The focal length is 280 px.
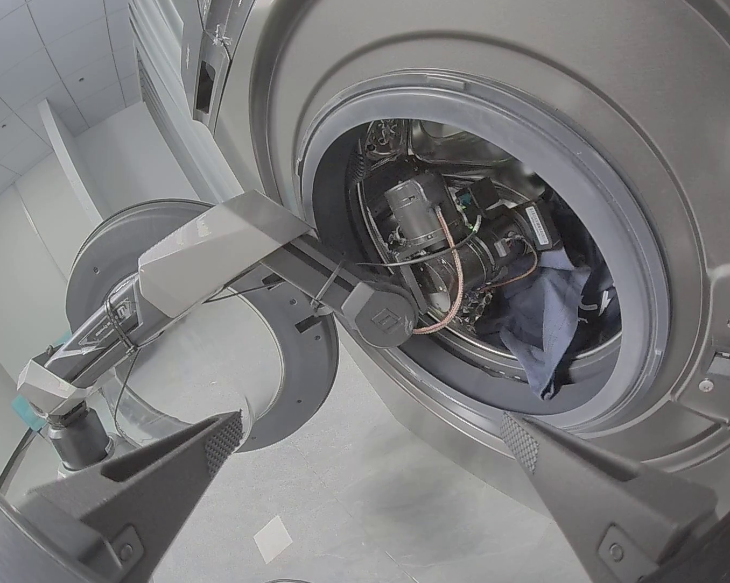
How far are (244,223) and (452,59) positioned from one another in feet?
0.573

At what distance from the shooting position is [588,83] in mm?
63

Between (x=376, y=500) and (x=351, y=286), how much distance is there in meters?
0.528

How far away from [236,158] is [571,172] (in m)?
0.368

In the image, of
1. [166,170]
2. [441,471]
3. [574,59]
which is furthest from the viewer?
[166,170]

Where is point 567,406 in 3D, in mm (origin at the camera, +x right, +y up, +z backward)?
(164, -96, -189)

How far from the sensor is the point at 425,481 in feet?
1.662

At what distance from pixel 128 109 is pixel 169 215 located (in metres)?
4.247

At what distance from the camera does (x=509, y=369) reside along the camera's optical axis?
30.2cm

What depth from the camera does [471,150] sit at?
1.305 feet

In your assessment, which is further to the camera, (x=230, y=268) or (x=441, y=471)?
(x=441, y=471)

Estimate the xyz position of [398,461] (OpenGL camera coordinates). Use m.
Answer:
(0.075, -0.384, -0.575)

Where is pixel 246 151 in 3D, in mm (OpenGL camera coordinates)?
(-138, 161, -287)

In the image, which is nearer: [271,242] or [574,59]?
[574,59]

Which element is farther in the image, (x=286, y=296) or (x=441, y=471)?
(x=441, y=471)

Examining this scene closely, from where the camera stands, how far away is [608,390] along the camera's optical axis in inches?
5.18

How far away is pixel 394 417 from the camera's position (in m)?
0.657

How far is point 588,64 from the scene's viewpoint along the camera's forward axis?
0.191 feet

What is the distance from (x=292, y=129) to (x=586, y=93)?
0.213m

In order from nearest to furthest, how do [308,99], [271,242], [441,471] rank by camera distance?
[308,99] < [271,242] < [441,471]

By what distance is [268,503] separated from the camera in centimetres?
60.6

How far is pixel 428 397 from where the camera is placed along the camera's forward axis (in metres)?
0.380
